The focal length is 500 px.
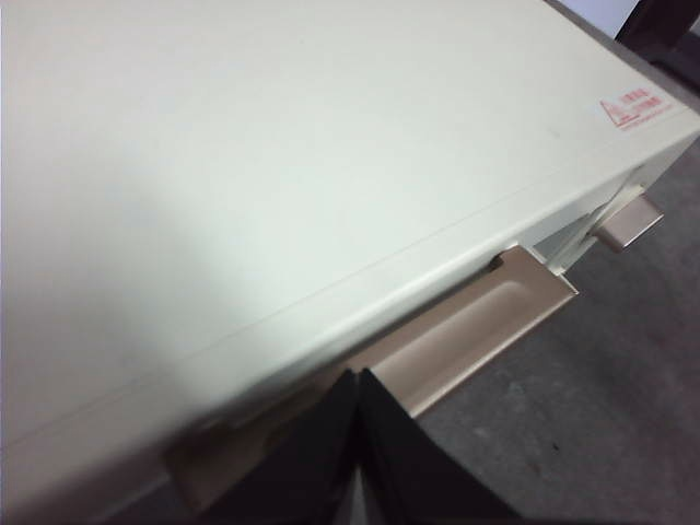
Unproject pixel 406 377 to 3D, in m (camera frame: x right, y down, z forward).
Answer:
(0.013, 0.032, 0.138)

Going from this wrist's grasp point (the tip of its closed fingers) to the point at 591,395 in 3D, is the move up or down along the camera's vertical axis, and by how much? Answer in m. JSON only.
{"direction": "down", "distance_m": 0.072}

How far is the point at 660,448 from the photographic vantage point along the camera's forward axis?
1.209ft

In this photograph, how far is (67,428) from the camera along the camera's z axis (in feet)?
0.33

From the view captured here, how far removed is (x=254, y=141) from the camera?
0.16 metres

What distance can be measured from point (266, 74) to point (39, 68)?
7.2 centimetres

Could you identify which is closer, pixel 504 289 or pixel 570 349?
pixel 504 289

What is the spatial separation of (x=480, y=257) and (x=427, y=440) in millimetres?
87

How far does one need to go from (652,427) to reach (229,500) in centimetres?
40.0

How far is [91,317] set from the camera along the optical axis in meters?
0.11

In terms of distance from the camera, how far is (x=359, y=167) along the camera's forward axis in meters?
0.16

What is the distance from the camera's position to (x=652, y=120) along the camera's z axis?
22.7 centimetres

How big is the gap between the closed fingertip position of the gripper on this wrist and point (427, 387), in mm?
24

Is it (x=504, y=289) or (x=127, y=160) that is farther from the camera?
(x=504, y=289)

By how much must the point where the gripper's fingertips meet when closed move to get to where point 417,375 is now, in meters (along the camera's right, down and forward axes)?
(0.016, 0.002, 0.016)

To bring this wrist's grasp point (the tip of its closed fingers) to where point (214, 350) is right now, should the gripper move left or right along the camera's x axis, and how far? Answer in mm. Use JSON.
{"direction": "left", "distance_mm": 34}

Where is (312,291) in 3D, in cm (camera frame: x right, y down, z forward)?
(-1.2, 0.7, 13.1)

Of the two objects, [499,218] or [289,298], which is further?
[499,218]

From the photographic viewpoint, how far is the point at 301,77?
18.5 cm

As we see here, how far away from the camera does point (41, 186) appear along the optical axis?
132mm

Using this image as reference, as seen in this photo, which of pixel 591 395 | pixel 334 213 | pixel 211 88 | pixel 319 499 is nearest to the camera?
pixel 319 499

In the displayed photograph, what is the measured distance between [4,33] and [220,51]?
0.07 m

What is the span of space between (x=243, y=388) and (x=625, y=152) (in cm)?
18.1

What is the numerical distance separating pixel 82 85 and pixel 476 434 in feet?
1.00

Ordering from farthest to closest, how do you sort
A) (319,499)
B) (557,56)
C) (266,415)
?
(557,56), (266,415), (319,499)

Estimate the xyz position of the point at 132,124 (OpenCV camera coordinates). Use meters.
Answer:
(-0.069, -0.042, 0.152)

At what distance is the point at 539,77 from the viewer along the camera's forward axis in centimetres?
22.6
